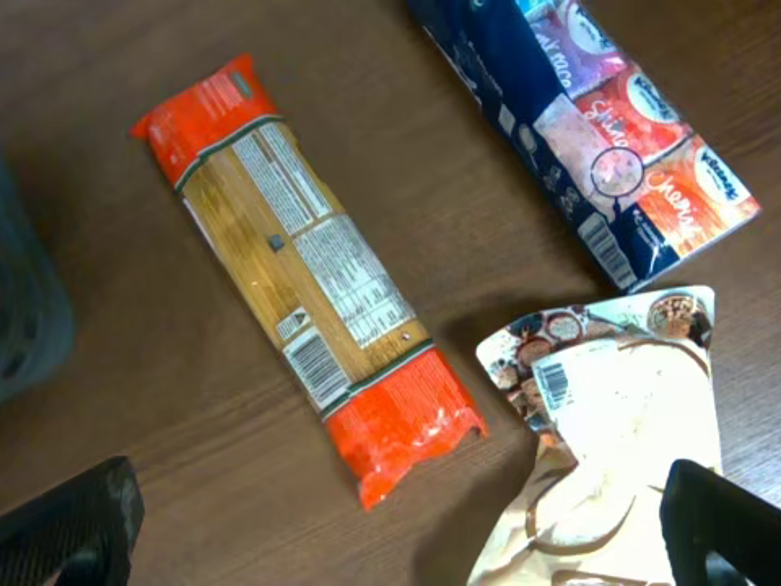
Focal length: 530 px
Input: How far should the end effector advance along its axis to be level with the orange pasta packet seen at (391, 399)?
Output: 18.0 centimetres.
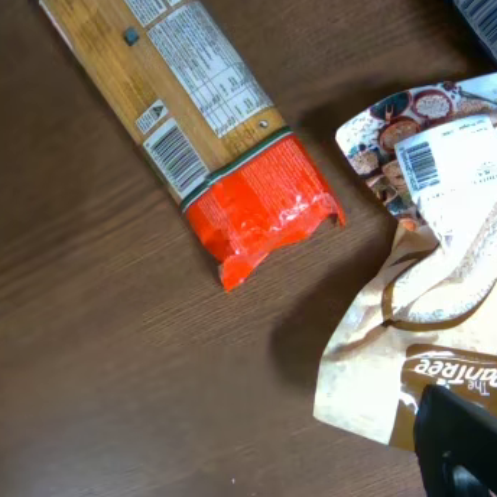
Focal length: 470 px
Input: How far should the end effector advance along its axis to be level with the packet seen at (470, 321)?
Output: 14.7 centimetres.
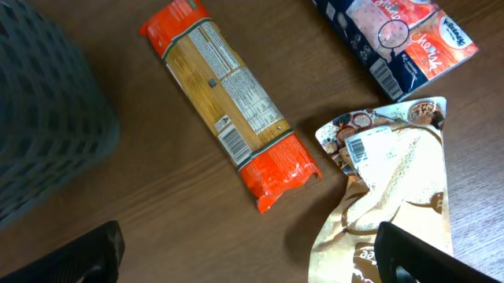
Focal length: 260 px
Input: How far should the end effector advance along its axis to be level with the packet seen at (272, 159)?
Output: 18.7 centimetres.
